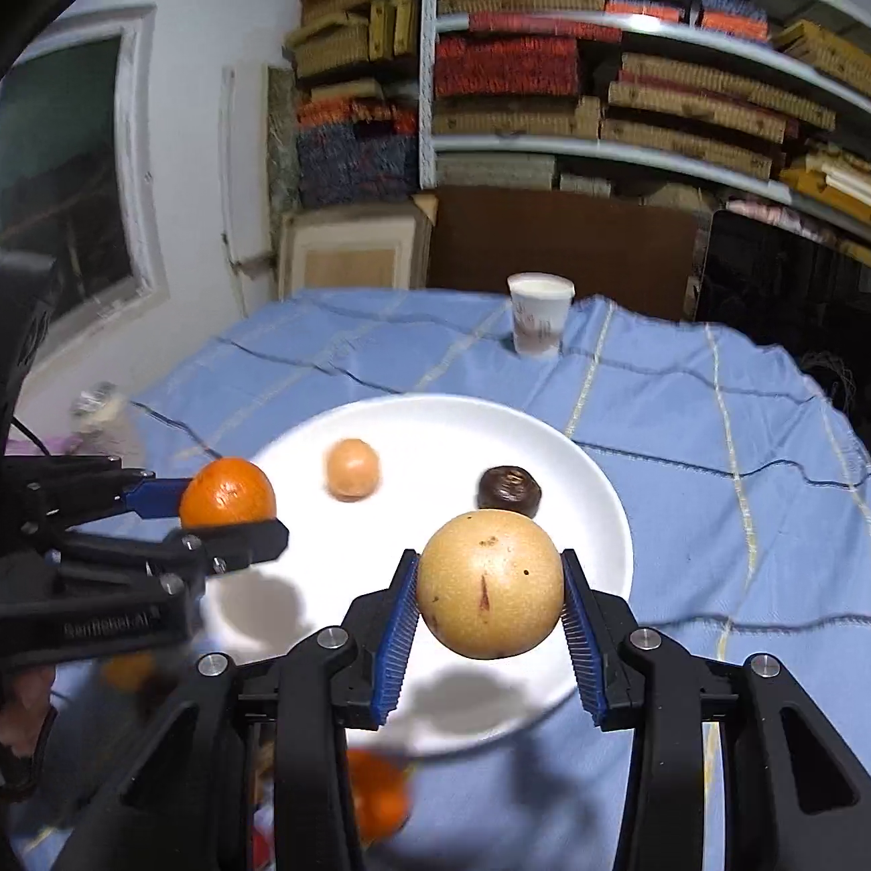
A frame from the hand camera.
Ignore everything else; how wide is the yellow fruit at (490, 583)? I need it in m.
About 0.038 metres, judging by the image.

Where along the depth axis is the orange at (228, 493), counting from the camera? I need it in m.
Roughly 0.140 metres from the viewpoint.

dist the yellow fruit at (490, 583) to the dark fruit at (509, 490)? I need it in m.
They're about 0.170 metres apart.

